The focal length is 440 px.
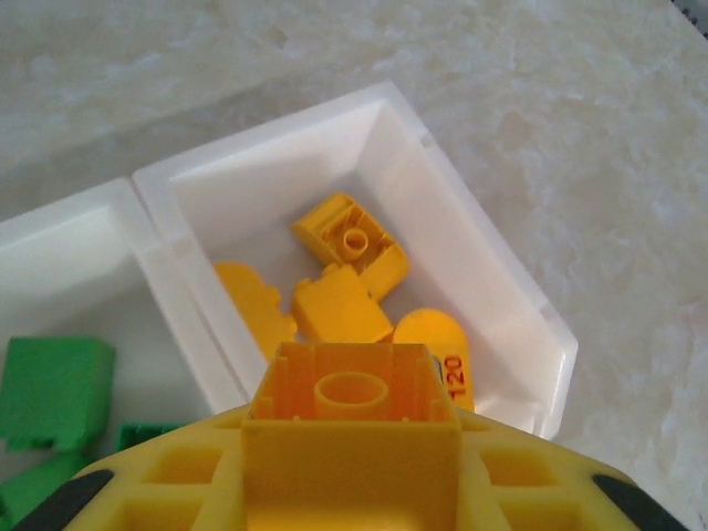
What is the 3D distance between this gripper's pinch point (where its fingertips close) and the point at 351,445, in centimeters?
3.7

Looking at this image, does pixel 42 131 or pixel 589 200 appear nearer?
pixel 42 131

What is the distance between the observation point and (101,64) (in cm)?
25.9

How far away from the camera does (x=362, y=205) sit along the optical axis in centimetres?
25.7

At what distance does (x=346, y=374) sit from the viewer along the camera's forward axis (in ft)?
0.265

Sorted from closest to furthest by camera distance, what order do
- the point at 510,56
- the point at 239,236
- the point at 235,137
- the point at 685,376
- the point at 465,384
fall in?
the point at 235,137 → the point at 465,384 → the point at 239,236 → the point at 685,376 → the point at 510,56

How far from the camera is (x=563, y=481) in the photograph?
0.199 feet

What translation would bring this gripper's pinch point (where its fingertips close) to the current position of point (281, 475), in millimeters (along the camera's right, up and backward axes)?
(-10, 5, 32)

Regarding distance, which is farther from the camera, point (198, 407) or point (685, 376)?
point (685, 376)

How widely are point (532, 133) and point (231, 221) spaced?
0.750ft

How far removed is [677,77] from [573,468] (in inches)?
17.20

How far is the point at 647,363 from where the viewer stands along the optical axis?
268mm

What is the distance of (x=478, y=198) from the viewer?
0.284 metres

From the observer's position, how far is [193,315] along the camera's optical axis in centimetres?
14.6

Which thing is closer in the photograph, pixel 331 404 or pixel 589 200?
pixel 331 404

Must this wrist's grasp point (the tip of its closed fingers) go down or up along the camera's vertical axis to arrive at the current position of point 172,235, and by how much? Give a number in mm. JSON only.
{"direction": "up", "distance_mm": 46}

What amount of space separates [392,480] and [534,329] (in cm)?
13.9

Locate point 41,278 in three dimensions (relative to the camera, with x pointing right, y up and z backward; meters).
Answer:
(-0.117, -0.003, -0.165)

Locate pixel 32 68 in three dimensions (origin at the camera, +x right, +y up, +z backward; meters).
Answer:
(-0.182, 0.117, -0.249)

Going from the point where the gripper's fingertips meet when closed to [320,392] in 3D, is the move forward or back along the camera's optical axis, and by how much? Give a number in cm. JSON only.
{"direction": "back", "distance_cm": 1.9}

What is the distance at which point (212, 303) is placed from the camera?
14.9cm

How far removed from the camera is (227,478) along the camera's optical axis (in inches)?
2.43

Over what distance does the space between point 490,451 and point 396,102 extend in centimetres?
16.3

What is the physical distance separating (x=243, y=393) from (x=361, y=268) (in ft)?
0.337

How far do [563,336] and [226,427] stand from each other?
0.145 metres

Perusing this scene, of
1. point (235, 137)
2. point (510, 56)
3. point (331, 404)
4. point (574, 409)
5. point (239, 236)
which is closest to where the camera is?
point (331, 404)

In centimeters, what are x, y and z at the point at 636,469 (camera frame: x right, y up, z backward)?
(16.4, -11.4, -24.4)
